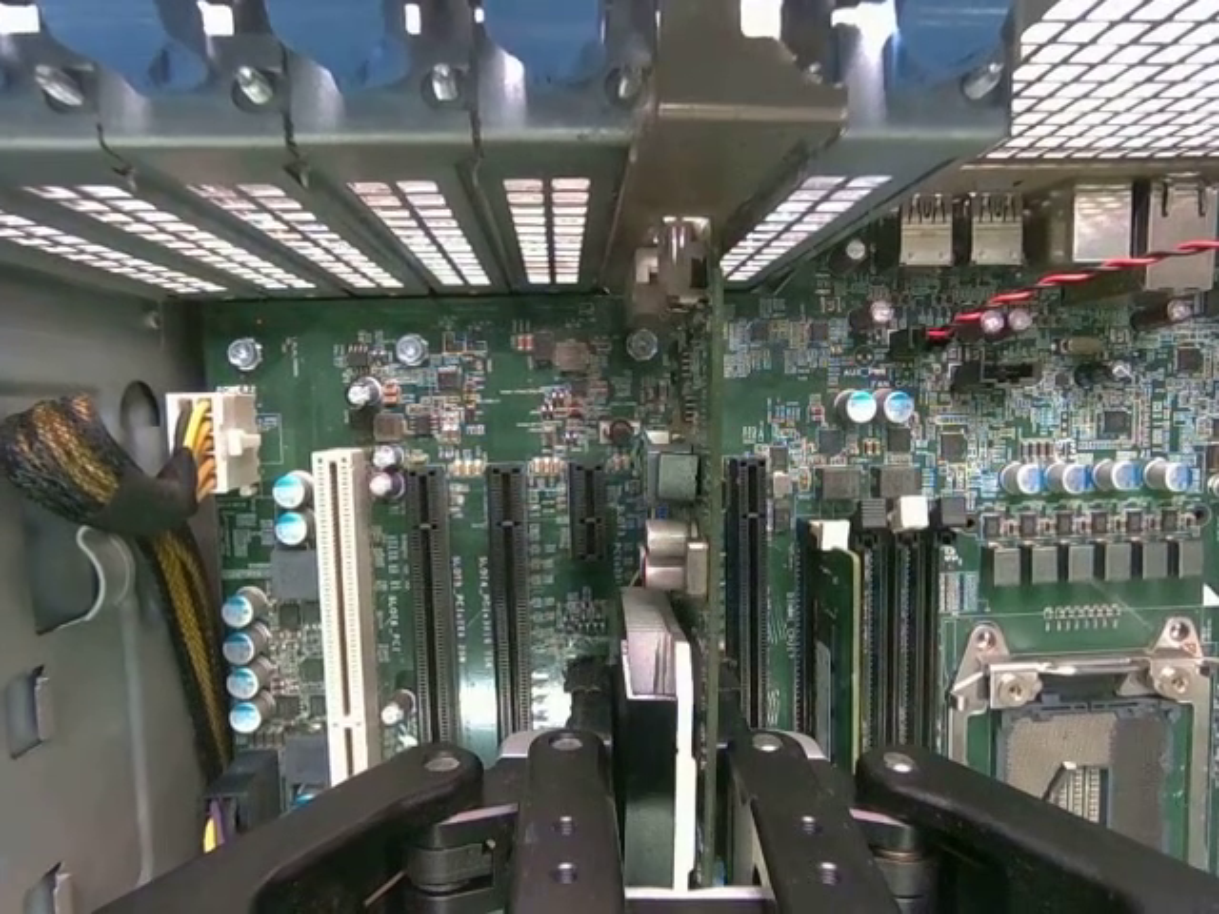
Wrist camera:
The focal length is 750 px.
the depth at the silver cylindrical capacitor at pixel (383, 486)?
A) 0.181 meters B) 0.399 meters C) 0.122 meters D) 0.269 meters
A
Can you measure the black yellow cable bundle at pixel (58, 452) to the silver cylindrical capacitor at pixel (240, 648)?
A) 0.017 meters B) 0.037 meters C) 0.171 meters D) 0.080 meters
D
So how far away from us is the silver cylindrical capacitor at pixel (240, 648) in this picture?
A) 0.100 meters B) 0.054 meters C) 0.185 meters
C
